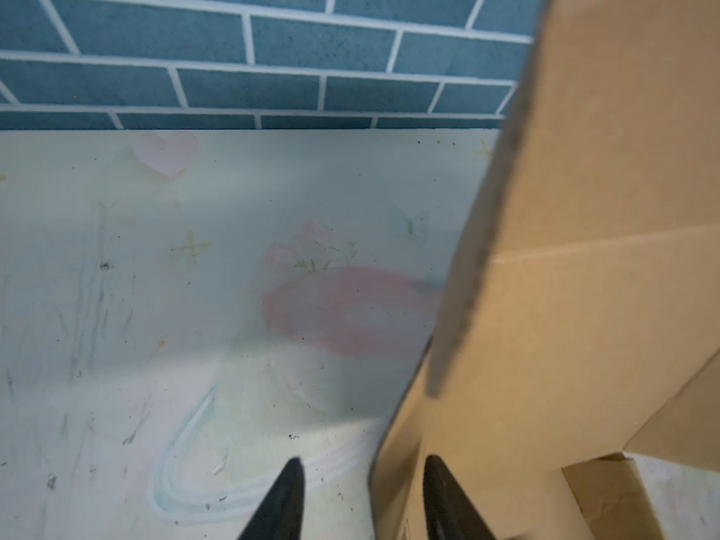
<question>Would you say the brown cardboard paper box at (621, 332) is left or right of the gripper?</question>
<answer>right</answer>
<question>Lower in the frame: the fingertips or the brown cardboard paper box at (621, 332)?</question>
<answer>the fingertips</answer>
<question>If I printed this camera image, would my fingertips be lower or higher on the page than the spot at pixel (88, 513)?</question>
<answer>higher</answer>
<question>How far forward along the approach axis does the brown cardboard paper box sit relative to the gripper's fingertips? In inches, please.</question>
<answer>1.4 inches</answer>
